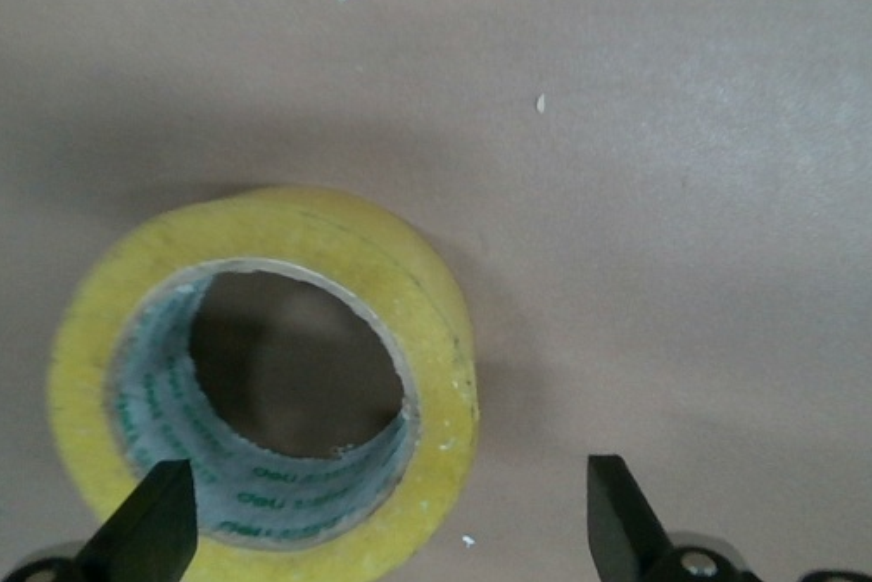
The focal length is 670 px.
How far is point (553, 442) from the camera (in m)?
0.21
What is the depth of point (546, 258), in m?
0.20
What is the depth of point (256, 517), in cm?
18.4
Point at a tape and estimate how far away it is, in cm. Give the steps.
Position in the image: (299, 531)
Endpoints: (59, 448), (472, 354)
Size in the image = √((472 − 59)² + (448 − 354)²) = 424 px
Real size ≈ 10.9 cm
Distance from the camera = focal length × real size / size in the image = 670 × 10.9 / 424 = 17.2 cm
